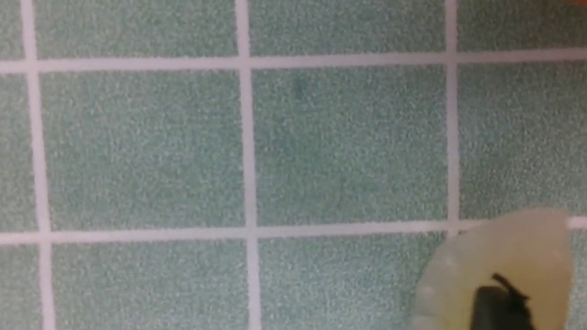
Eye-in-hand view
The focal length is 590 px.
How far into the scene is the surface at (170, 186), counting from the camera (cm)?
In this image, the depth of the surface at (170, 186) is roughly 13.9 centimeters.

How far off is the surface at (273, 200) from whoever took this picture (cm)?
Relative to the camera, the surface at (273, 200) sits at a depth of 13.9 centimeters.

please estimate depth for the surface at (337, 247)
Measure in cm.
In camera coordinates, the surface at (337, 247) has a depth of 13.8 centimeters.

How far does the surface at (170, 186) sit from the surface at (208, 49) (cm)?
From the surface at (208, 49) to the surface at (170, 186) it is 3.3 centimeters.

